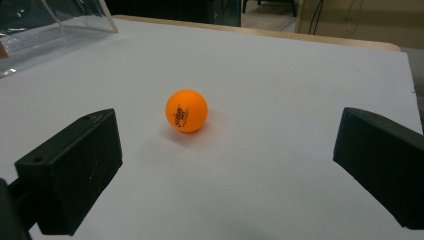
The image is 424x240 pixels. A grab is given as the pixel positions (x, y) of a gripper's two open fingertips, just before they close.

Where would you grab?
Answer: [[156, 127], [218, 116]]

